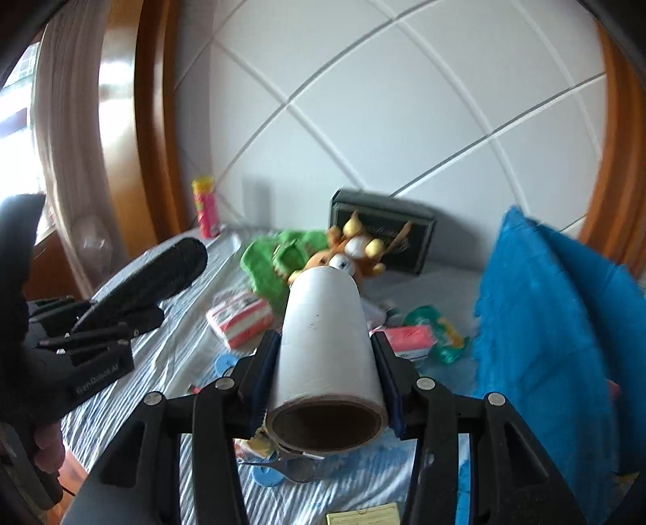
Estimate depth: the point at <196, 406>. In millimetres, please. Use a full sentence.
The distance from the camera to the point at <196, 406> is 60mm.
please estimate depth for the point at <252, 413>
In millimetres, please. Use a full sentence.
Relative to the camera, the point at <252, 413> sits at a depth of 66mm.
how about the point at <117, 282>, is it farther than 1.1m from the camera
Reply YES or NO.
NO.
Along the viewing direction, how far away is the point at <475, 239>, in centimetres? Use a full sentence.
In camera coordinates, the point at <475, 239> has a depth of 68.2cm.
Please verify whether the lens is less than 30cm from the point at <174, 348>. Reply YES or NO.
NO.
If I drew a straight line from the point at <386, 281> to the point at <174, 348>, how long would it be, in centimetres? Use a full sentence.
Between the point at <386, 281> and the point at <174, 348>, the distance is 53.2cm.
